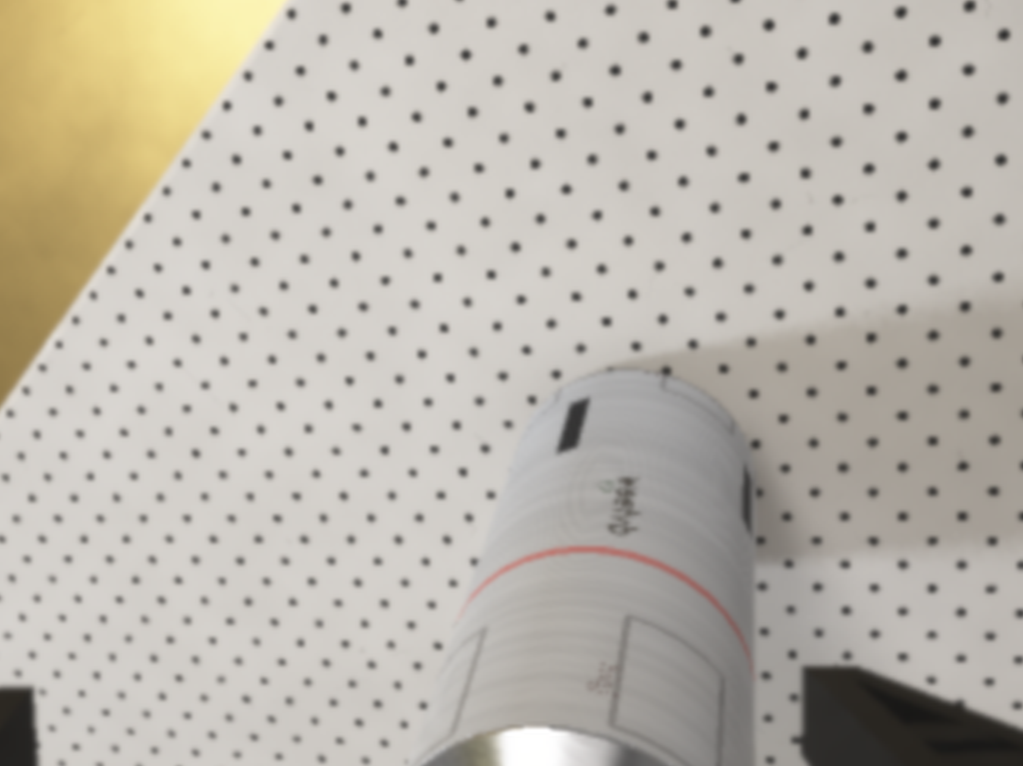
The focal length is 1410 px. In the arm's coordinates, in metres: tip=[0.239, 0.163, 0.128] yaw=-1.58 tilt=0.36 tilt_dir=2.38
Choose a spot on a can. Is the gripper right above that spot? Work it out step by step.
Can: at (597, 676)
Where the gripper would land: (614, 162)
Offset right in the image ~ 0.009 m
Offset up in the image ~ -0.045 m
Image right, in the arm's axes = (cos(yaw), sin(yaw)) = (cos(-1.58), sin(-1.58)) = (-0.009, -1.000)
Image up, in the arm's axes = (-sin(yaw), cos(yaw)) = (1.000, -0.009)
Move = offset right * image right + offset up * image up = 0.009 * (-0.009, -1.000) + (-0.045) * (1.000, -0.009) = (-0.045, -0.009) m
Goal = tip + move = (0.239, 0.163) + (-0.045, -0.009) = (0.194, 0.154) m
Length of the move = sqrt((-0.045)**2 + (-0.009)**2) = 0.046 m
Lined up (within 0.02 m)? 0.046 >= 0.02, so no
